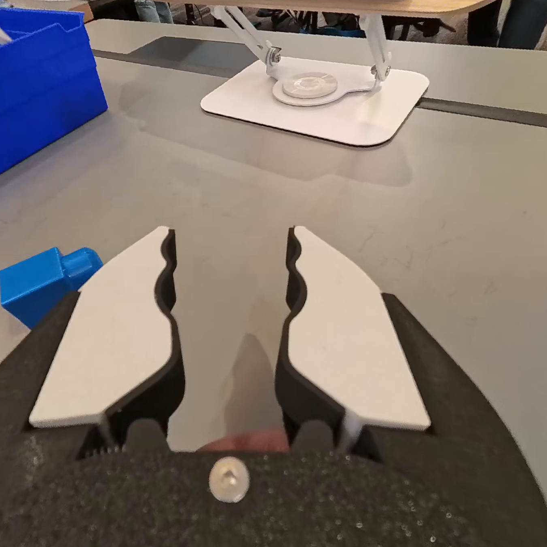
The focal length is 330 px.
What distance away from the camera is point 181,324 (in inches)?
7.86

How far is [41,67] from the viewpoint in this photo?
293 millimetres

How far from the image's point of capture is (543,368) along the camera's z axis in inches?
7.20

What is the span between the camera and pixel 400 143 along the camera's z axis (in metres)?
0.31

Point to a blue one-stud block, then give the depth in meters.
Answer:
(38, 282), 0.182 meters

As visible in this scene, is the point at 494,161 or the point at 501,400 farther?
the point at 494,161

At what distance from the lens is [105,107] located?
38.0 centimetres

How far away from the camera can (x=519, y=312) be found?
202 mm

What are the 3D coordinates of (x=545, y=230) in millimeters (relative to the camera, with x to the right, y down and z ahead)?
(176, -30, 239)

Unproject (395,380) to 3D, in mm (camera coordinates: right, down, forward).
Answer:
(25, 22, 74)

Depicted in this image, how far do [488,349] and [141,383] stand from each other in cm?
18.6

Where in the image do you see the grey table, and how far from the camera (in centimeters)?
[391, 223], 24.8 centimeters

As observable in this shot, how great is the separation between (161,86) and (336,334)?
46.7 centimetres

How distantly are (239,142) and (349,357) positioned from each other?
0.968ft

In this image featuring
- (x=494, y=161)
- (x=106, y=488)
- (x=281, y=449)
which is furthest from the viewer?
(x=494, y=161)

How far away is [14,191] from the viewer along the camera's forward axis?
0.951 feet

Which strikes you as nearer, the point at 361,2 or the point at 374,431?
the point at 374,431

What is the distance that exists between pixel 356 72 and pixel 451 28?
2.70 metres

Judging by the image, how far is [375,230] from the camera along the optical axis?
244 millimetres
